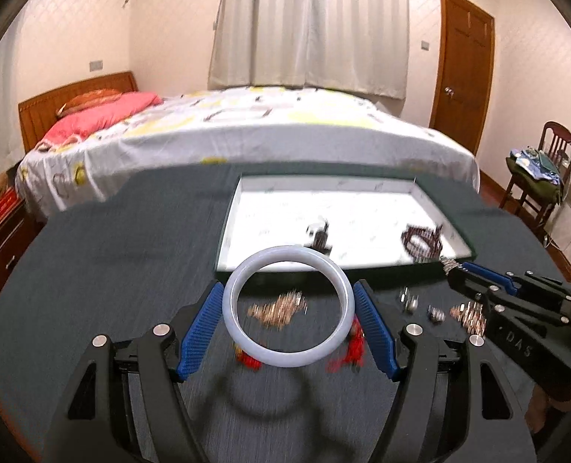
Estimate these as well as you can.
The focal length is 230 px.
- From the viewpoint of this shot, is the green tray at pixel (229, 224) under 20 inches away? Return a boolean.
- True
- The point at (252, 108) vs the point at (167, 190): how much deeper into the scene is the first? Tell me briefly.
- That's about 14.4 inches.
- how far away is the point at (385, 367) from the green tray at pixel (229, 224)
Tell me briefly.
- The distance is about 10.3 inches.
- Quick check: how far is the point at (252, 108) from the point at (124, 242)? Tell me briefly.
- It comes to 27.6 inches.
